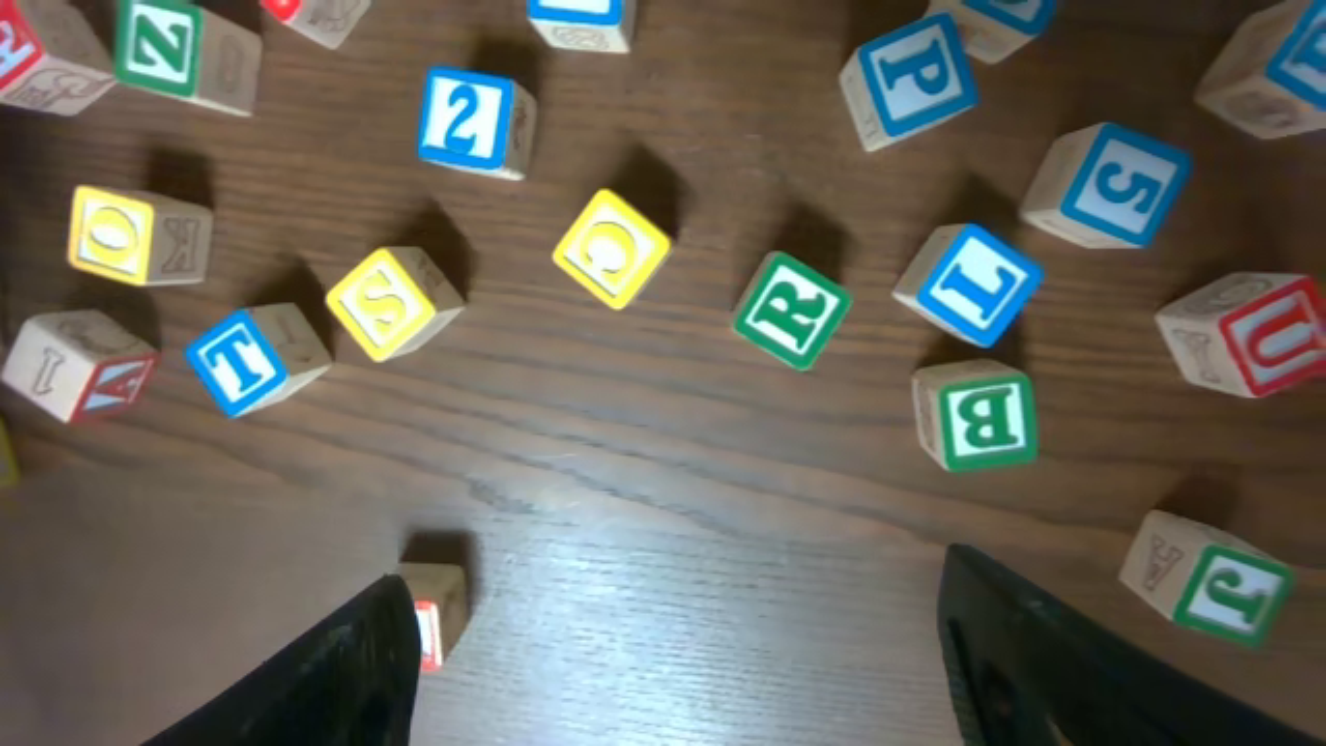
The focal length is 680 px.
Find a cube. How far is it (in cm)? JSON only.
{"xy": [1111, 177], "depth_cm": 20.5}
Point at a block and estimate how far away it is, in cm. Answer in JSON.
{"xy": [260, 355], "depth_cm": 24.0}
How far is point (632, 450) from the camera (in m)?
0.265
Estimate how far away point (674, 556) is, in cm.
27.2
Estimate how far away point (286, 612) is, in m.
0.292
